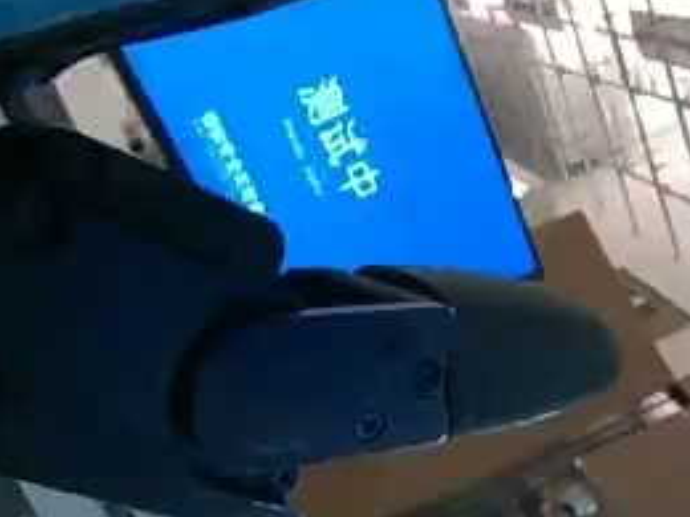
Tell me how far into the scene point column 306, row 117 sits, measured from the camera. Give it in cm. Just the number. 112.9
Distance from point column 306, row 117 to point column 285, row 104? Give it in cm. Just the number. 2.7
Depth of point column 256, row 107 from the viewer? Give it in cm. Just the number. 111.6
How far away does point column 285, row 104 sit from the point where this was shot? Give it in cm. Just the number. 112.0
How much distance separates the camera from point column 311, row 86? Give it in cm. Just the number. 112.1
Find the distance between point column 303, row 192 and the camera. Give it in cm. Just the number. 115.1
